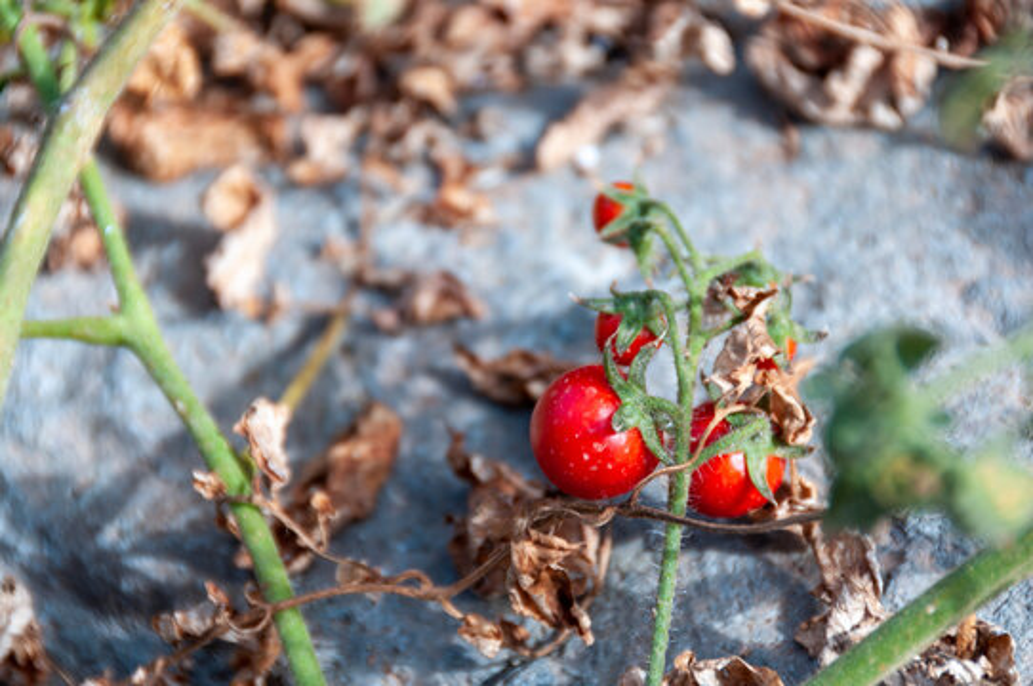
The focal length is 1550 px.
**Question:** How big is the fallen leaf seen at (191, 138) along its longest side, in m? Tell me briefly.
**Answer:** Probably 0.044 meters.

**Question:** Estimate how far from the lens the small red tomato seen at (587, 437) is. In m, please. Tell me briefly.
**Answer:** 0.276 meters or so.

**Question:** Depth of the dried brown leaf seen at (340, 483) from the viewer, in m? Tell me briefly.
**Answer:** Its depth is about 0.330 meters.

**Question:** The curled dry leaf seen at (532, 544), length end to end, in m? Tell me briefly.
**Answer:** Maybe 0.045 meters.

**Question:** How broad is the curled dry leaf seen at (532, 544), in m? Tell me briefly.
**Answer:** Around 0.023 meters, I'd say.

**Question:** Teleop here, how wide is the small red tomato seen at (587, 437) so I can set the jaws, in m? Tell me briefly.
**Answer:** I'd estimate 0.023 meters.

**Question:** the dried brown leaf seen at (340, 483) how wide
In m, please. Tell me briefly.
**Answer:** 0.017 meters wide.

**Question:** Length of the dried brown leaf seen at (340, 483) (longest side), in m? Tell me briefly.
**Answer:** Best guess, 0.039 meters.

